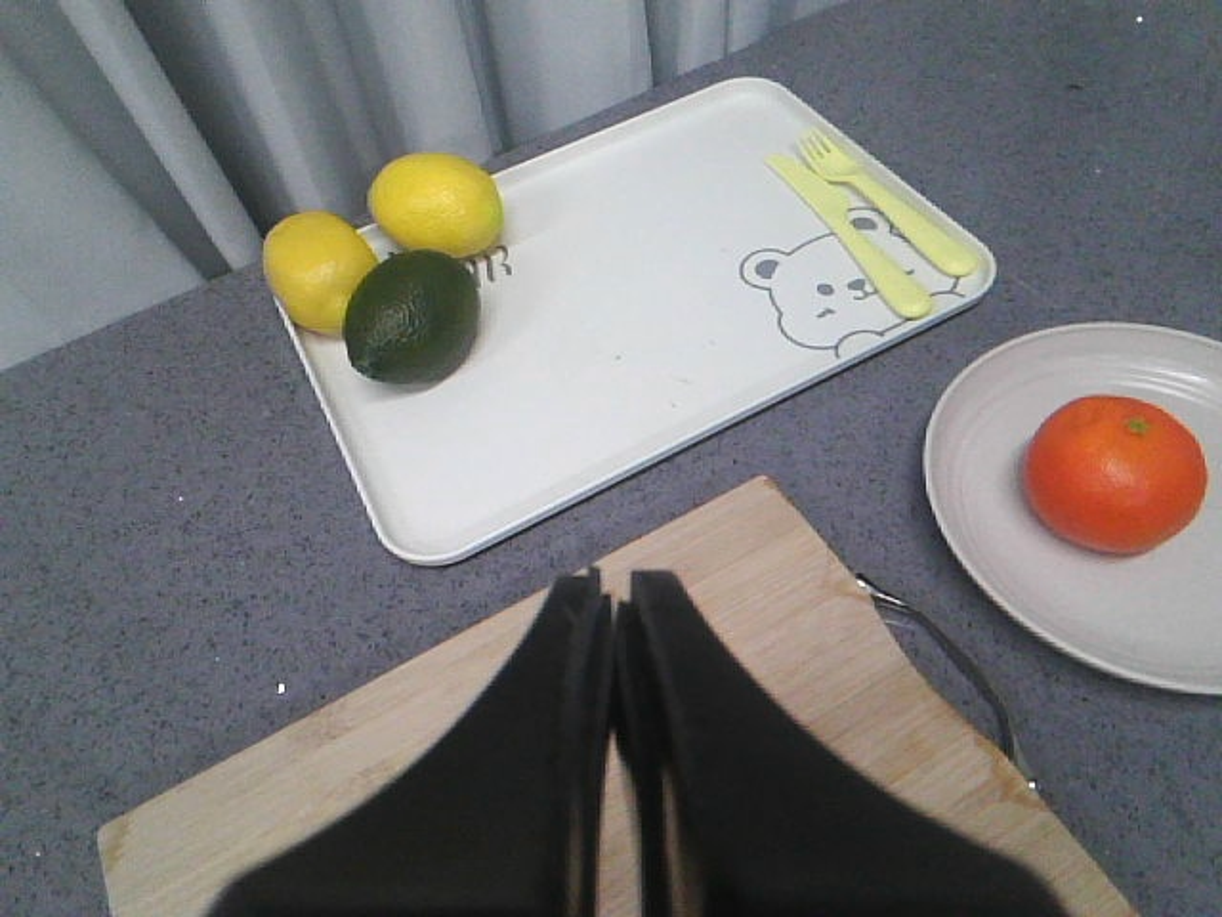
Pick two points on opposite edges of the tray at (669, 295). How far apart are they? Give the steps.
Real span ≈ 37.4 cm
Opposite edges: (337, 437), (881, 167)
Span in pixels = √((881 - 337)² + (437 - 167)²) = 607 px
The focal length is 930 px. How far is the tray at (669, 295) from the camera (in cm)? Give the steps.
Depth = focal length × real span / span in pixels = 930 × 37.4 / 607 = 57.3 cm
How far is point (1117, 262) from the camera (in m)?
0.55
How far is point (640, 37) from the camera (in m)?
0.68
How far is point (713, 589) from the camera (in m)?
0.42
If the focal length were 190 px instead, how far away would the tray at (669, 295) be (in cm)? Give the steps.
Depth = focal length × real span / span in pixels = 190 × 37.4 / 607 = 11.7 cm
